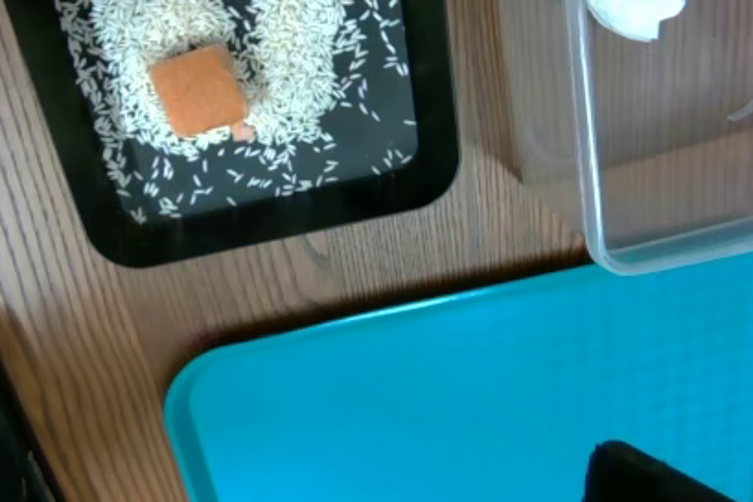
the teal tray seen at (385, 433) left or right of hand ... Right
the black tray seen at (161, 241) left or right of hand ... Left
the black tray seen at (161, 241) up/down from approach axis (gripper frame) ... 7 cm down
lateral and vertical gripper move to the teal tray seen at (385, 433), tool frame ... 5 cm right and 21 cm down
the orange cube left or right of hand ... Left
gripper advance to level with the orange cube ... 22 cm
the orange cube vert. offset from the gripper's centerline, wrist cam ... 2 cm up
